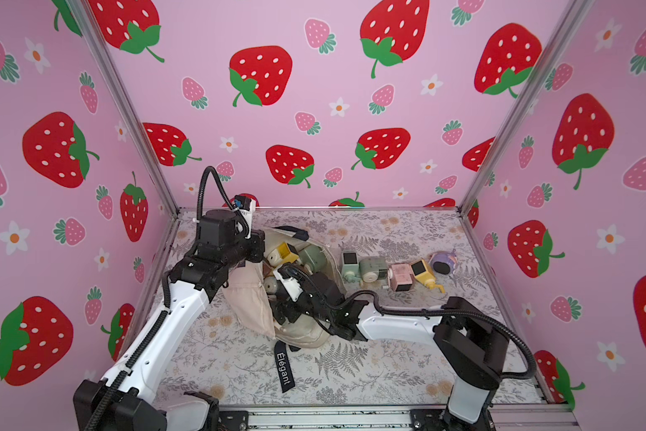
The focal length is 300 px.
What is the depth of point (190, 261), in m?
0.552
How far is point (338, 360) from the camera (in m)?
0.862
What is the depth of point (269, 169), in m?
1.132
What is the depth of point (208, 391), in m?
0.811
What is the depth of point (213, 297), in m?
0.552
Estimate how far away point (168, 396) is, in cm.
81.0
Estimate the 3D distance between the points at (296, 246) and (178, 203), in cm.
56.7
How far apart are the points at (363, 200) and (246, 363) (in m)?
0.759
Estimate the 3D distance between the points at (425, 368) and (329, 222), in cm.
60.3
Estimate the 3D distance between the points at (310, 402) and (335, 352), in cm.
14.7
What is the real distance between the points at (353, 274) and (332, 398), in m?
0.378
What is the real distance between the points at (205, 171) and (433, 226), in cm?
92.9
